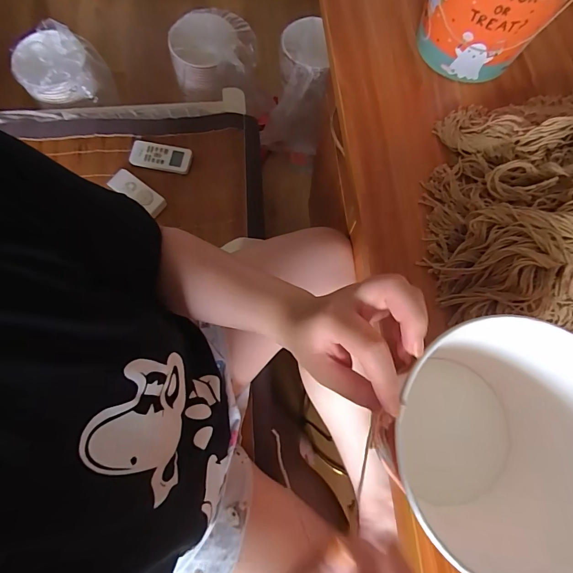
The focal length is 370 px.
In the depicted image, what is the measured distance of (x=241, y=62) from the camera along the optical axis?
0.845m

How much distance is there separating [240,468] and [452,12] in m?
0.665

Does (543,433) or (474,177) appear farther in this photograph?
(474,177)

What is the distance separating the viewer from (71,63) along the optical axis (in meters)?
0.782

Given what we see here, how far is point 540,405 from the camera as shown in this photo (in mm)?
322

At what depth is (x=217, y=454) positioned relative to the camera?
43.8 centimetres

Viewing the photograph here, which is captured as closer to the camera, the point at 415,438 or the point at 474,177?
the point at 415,438

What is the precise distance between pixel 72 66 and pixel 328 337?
88.1cm

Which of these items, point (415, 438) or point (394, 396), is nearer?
point (394, 396)

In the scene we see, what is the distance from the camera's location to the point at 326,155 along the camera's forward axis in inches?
38.65

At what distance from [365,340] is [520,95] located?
1.443 feet

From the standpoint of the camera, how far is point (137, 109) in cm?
81.9

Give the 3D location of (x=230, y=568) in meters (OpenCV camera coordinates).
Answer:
(-0.074, 0.374, 0.485)

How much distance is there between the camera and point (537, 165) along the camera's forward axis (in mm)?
394

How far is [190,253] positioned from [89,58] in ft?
2.411

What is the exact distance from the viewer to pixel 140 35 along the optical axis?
1.307 metres

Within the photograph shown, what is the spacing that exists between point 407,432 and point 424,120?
38.6cm

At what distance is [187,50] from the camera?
833mm

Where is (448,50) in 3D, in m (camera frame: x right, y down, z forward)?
(0.196, -0.285, 0.442)

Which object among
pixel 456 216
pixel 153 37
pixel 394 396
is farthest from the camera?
pixel 153 37

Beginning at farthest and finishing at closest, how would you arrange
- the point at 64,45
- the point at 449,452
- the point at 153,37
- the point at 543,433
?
1. the point at 153,37
2. the point at 64,45
3. the point at 449,452
4. the point at 543,433

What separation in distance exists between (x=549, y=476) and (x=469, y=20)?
46.0 centimetres

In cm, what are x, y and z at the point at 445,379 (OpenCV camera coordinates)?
(15.9, 9.3, 36.6)
